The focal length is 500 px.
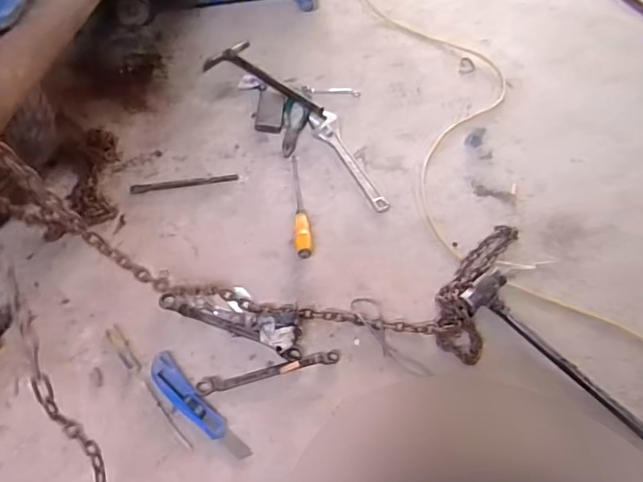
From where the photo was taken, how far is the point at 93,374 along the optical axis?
74.1 cm

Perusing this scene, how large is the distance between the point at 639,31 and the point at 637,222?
75.9 centimetres

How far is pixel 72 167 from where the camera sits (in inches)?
37.96

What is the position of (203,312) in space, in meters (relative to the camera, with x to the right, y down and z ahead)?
(-0.194, 0.117, 0.823)

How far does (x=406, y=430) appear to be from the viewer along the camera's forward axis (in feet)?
2.680

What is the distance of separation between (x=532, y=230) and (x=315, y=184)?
45.1cm

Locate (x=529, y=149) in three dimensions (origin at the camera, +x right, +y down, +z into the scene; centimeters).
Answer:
(46.6, -20.5, 112.0)

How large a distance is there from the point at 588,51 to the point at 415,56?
0.498 meters

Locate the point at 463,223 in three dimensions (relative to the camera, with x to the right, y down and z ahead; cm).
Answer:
(29.0, -3.5, 101.7)

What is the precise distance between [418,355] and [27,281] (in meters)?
0.657

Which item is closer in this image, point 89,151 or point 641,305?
point 89,151

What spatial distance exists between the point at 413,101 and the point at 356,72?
16.3 cm

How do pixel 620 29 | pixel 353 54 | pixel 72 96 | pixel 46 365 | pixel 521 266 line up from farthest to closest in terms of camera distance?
pixel 620 29 > pixel 353 54 > pixel 72 96 > pixel 521 266 > pixel 46 365

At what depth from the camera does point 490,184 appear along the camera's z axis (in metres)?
1.087

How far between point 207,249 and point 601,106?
3.076 feet

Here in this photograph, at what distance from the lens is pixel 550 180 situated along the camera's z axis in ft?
3.416

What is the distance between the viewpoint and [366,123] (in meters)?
1.148

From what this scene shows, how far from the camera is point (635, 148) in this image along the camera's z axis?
1030mm

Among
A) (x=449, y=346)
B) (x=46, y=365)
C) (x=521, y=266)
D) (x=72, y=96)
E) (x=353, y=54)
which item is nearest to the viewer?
(x=46, y=365)

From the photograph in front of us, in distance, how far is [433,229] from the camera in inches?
39.68

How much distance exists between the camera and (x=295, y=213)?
3.211ft

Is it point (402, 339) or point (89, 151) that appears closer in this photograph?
point (402, 339)

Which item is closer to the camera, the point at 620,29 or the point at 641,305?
the point at 641,305
